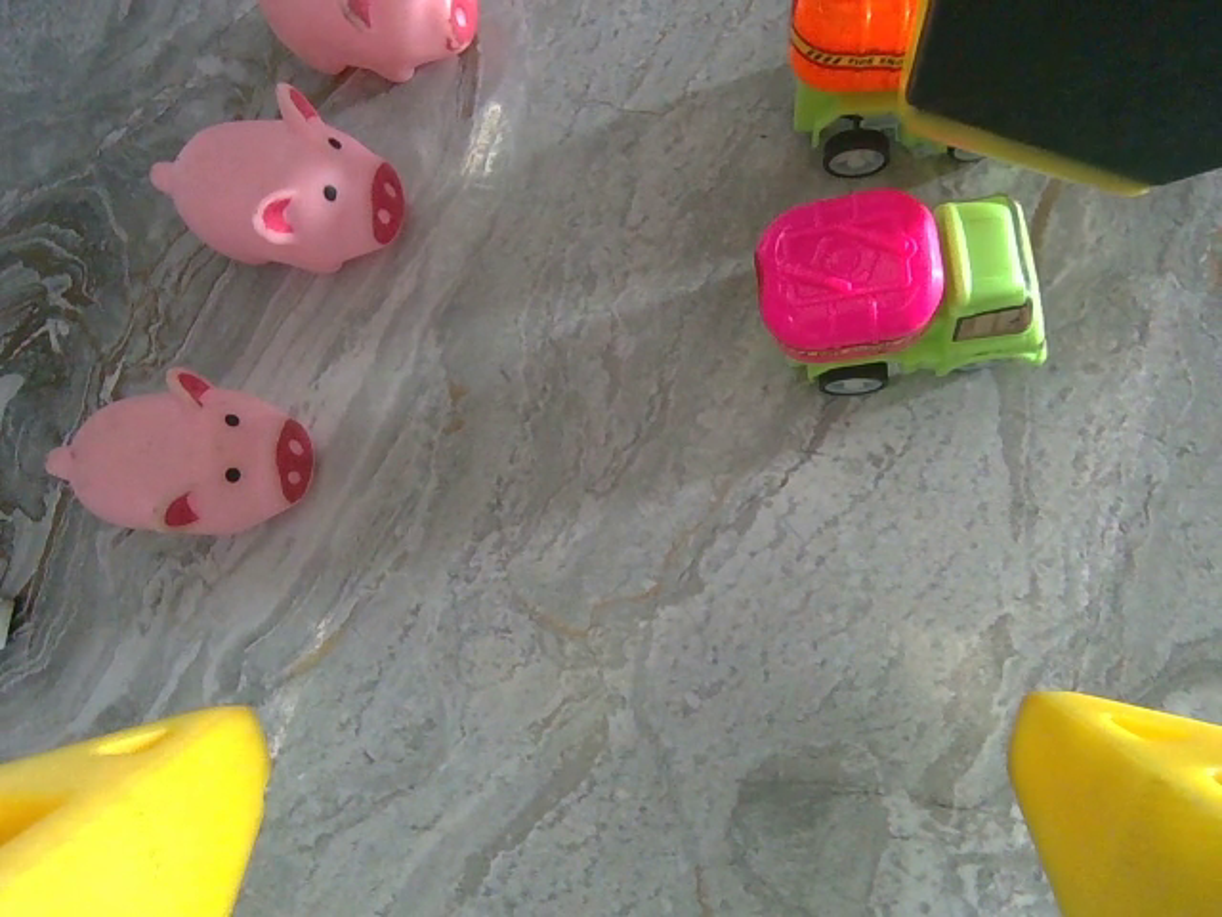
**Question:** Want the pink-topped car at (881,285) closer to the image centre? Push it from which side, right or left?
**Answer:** right

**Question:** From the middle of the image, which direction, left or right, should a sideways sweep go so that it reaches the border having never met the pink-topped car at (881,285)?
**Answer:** left

